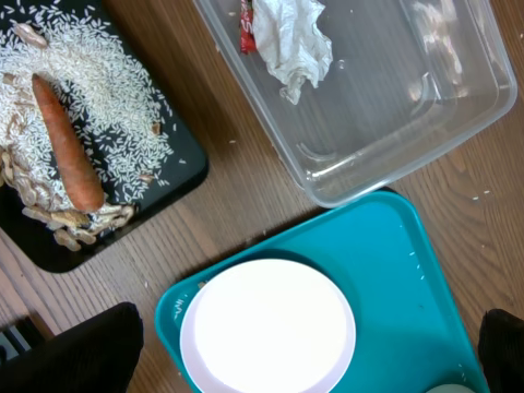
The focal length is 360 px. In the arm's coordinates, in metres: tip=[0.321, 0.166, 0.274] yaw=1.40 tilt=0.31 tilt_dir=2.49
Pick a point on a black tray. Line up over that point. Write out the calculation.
Black tray: at (50, 255)
Going straight down, the gripper lands at: (272, 182)
Error right in the image ≈ -0.212 m
Error up in the image ≈ -0.066 m
Image right, in the arm's axes = (cos(yaw), sin(yaw)) = (cos(1.40), sin(1.40)) = (0.170, 0.985)
Image up, in the arm's axes = (-sin(yaw), cos(yaw)) = (-0.985, 0.170)
Move = error right * image right + error up * image up = -0.212 * (0.170, 0.985) + (-0.066) * (-0.985, 0.170) = (0.029, -0.220) m
Goal = tip + move = (0.321, 0.166) + (0.029, -0.220) = (0.350, -0.054) m
Length of the move = sqrt(0.029^2 + (-0.220)^2) = 0.222 m
Lined up to begin with (within 0.02 m)? 0.222 >= 0.02, so no
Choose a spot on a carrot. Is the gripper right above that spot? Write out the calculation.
Carrot: at (79, 176)
Going straight down, the gripper lands at: (272, 182)
Error right in the image ≈ -0.172 m
Error up in the image ≈ 0.012 m
Image right, in the arm's axes = (cos(yaw), sin(yaw)) = (cos(1.40), sin(1.40)) = (0.170, 0.985)
Image up, in the arm's axes = (-sin(yaw), cos(yaw)) = (-0.985, 0.170)
Move = error right * image right + error up * image up = -0.172 * (0.170, 0.985) + 0.012 * (-0.985, 0.170) = (-0.041, -0.167) m
Goal = tip + move = (0.321, 0.166) + (-0.041, -0.167) = (0.280, -0.001) m
Length of the move = sqrt((-0.041)^2 + (-0.167)^2) = 0.172 m
Lined up (within 0.02 m)? 0.172 >= 0.02, so no
